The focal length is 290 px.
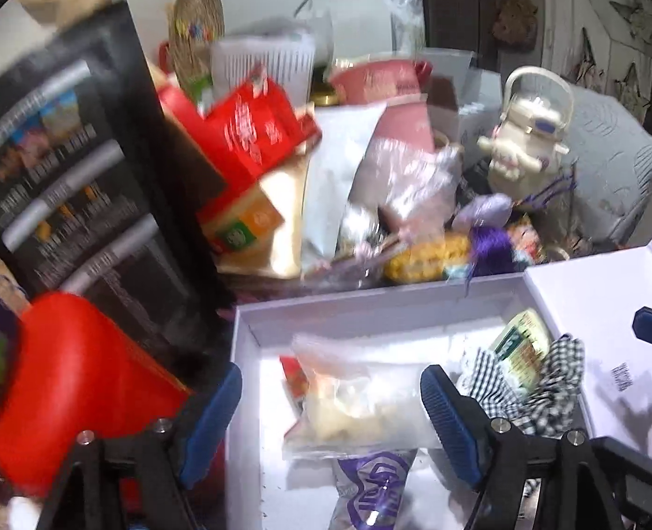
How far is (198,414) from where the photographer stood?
0.255 ft

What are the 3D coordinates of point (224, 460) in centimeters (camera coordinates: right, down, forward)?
(-6.7, 12.6, 14.8)

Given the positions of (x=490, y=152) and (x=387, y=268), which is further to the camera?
(x=490, y=152)

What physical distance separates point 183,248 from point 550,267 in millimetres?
277

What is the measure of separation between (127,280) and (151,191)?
0.177ft

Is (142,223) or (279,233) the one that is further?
(279,233)

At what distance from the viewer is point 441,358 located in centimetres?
20.6

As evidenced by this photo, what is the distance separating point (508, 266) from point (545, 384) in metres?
0.101

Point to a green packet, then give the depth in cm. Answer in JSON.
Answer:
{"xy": [521, 343], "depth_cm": 16.9}

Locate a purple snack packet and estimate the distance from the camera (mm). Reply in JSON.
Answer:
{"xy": [367, 502], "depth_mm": 110}

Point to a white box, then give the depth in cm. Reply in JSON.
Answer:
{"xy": [376, 300], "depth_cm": 19.3}

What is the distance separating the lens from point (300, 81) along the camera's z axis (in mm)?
273

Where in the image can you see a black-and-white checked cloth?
(559, 386)

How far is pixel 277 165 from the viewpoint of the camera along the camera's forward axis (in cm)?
24.4

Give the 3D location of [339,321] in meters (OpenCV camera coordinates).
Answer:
(0.010, 0.041, 0.207)

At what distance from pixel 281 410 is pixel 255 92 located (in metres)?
0.307

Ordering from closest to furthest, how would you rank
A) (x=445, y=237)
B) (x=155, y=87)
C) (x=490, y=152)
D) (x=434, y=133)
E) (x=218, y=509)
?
(x=155, y=87), (x=218, y=509), (x=445, y=237), (x=490, y=152), (x=434, y=133)

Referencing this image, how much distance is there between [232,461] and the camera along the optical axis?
12.5 centimetres

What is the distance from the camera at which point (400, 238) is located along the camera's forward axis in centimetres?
18.7

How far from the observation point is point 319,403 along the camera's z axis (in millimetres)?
145

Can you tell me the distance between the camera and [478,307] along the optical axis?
20.6cm
